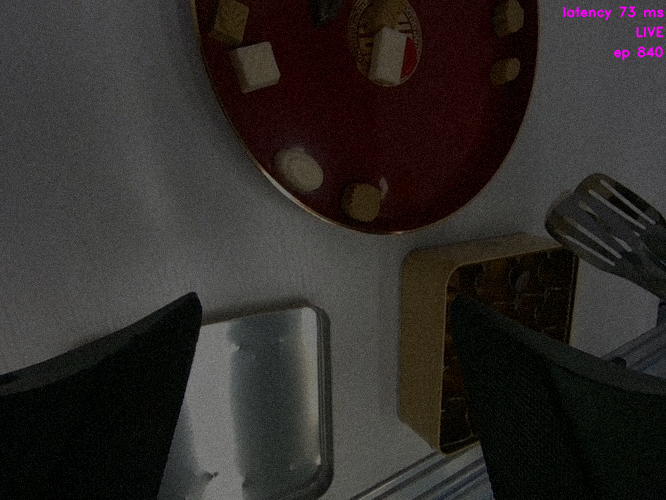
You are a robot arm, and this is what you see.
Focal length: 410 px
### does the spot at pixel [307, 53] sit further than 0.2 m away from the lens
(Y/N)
Y

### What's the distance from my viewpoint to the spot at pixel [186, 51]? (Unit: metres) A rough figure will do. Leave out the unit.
0.25

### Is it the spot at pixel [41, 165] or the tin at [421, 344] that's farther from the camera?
tin at [421, 344]

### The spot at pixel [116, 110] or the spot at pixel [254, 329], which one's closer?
spot at pixel [116, 110]

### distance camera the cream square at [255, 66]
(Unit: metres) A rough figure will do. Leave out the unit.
0.26

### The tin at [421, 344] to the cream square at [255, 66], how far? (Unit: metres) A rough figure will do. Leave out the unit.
0.25

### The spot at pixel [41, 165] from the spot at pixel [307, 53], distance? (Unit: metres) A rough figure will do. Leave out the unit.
0.18

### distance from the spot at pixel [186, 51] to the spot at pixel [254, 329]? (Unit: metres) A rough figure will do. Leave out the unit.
0.19

